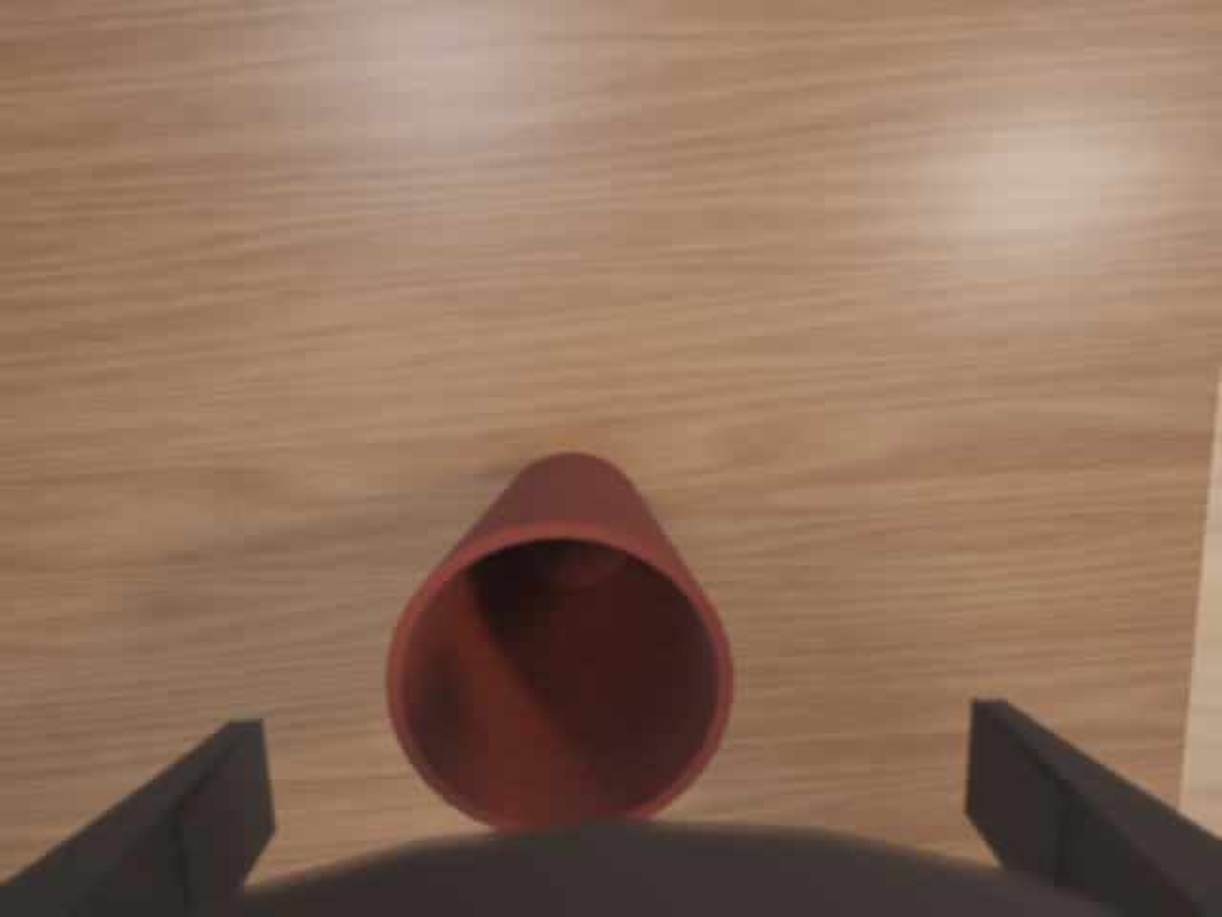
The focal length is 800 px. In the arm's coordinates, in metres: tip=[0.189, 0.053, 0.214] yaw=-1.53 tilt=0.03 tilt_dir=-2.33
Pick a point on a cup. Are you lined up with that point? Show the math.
Cup: at (560, 658)
Where the gripper would land: (601, 475)
Offset right in the image ≈ -0.014 m
Offset up in the image ≈ -0.041 m
Image right, in the arm's axes = (cos(yaw), sin(yaw)) = (cos(-1.53), sin(-1.53)) = (0.041, -0.999)
Image up, in the arm's axes = (-sin(yaw), cos(yaw)) = (0.999, 0.041)
Move = offset right × image right + offset up × image up = -0.014 × (0.041, -0.999) + (-0.041) × (0.999, 0.041) = (-0.042, 0.012) m
Goal = tip + move = (0.189, 0.053) + (-0.042, 0.012) = (0.147, 0.065) m
Distance to move = √((-0.042)² + 0.012²) = 0.044 m
Lined up (within 0.02 m)? 0.044 ≥ 0.02, so no
